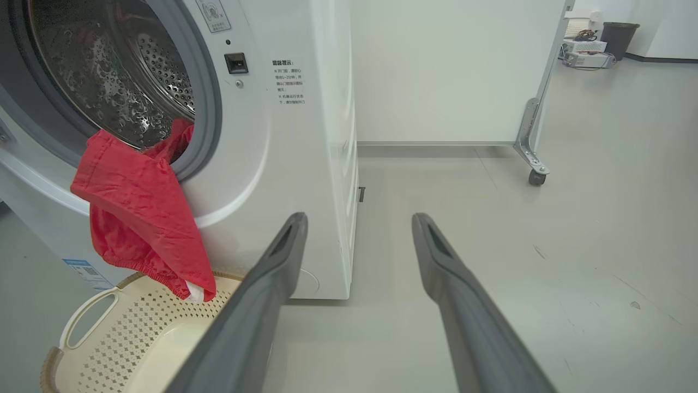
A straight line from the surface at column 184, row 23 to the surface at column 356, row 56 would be 64 cm long.
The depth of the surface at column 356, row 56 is 81 cm.
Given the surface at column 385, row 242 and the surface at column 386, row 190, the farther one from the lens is the surface at column 386, row 190.
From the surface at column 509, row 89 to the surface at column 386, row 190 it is 50 cm.
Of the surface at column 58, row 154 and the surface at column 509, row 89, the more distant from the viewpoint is the surface at column 509, row 89.
